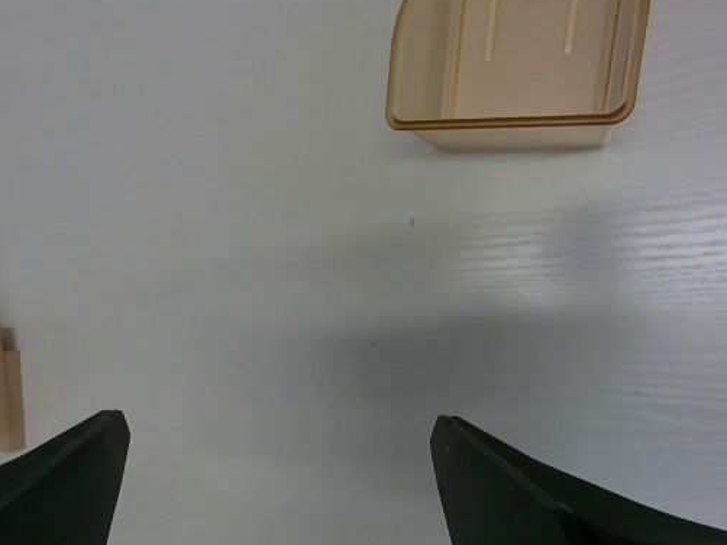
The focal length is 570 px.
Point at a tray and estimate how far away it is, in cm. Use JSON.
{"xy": [517, 64], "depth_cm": 24.5}
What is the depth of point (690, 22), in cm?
21.7
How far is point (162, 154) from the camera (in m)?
0.335
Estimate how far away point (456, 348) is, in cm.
27.2
